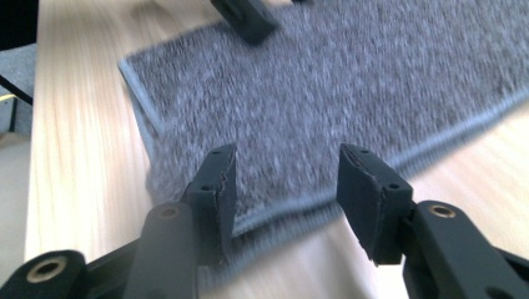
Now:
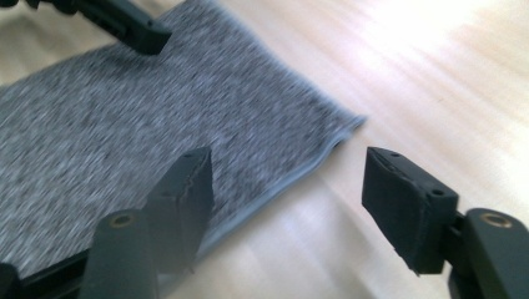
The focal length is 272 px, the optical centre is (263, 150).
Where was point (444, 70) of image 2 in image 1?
out of view
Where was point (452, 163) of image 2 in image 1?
out of view
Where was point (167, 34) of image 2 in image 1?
moved
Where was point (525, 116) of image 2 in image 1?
out of view
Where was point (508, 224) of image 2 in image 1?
on the gripper
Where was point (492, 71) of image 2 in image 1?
out of view
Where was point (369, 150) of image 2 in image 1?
on the gripper
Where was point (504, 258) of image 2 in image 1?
on the gripper
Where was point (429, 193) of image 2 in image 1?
on the gripper
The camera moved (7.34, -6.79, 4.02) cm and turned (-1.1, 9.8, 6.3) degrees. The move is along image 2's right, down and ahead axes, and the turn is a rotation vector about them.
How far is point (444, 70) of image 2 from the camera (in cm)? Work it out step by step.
Match in image 1: out of view, so can't triangulate
Depth by eye ≈ 16.8 cm
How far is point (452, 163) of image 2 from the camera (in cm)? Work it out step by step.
Match in image 1: out of view, so can't triangulate
Depth by eye ≈ 13.3 cm
